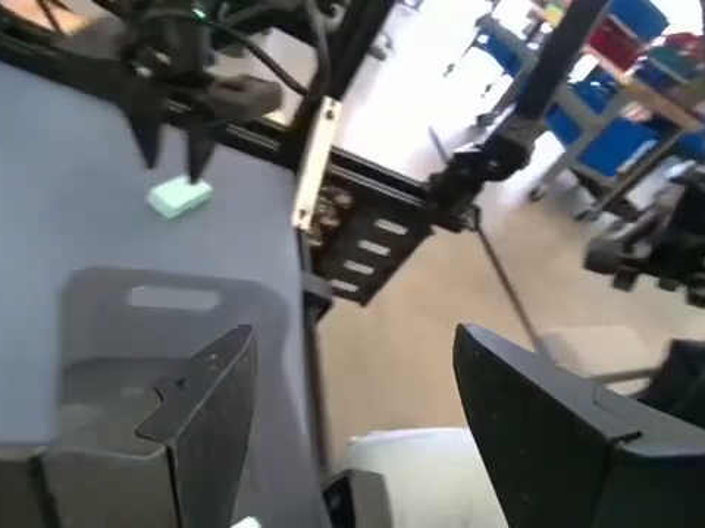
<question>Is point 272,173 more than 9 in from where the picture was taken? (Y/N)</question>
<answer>Y</answer>
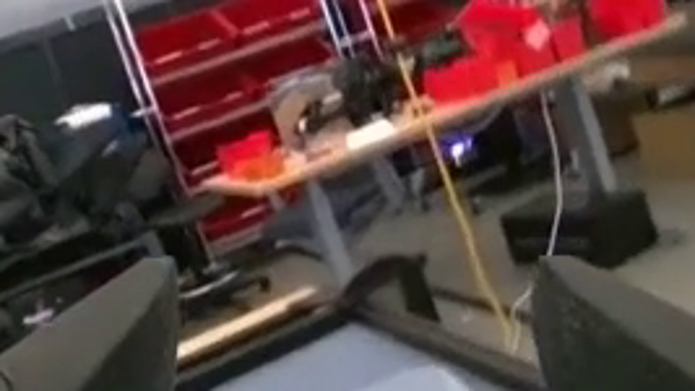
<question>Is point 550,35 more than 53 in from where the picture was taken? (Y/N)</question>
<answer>Y</answer>
